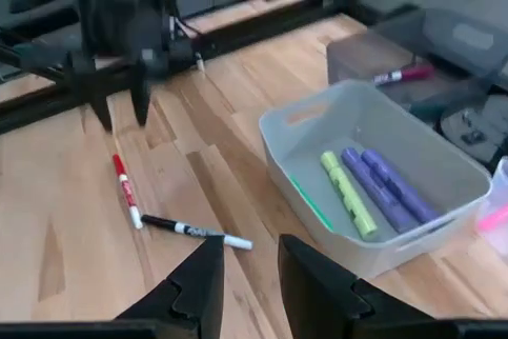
Operator: Which way, left or right, should the yellow marker at pixel (361, 219) be pushed, as seen from the camera, to bring it to the middle of the picture?
(1) right (2) left
Robot: 2
Operator: Someone named the side of the red-and-white marker at pixel (125, 184) that the yellow marker at pixel (361, 219) is on and got it right. Which side did they name, left or right?
(1) left (2) right
Robot: 2
Operator: Which way should the red-and-white marker at pixel (125, 184) slide to get closer to the centre of the photo, left or right?
(1) right (2) left
Robot: 1
